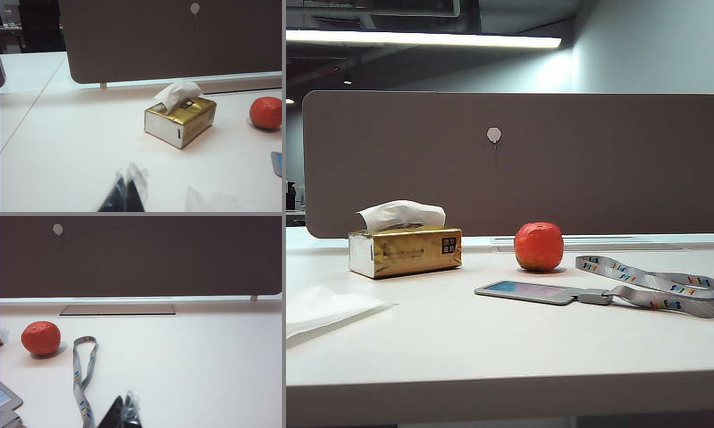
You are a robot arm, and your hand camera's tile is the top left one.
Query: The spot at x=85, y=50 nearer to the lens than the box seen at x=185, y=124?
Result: no
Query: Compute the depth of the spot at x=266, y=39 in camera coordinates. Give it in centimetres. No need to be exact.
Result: 72 centimetres
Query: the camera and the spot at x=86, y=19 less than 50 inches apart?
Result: yes
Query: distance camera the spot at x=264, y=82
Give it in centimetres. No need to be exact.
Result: 75 centimetres
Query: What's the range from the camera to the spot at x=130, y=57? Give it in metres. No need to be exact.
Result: 0.66 metres
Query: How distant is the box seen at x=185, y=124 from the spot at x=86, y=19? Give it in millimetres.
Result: 433 millimetres
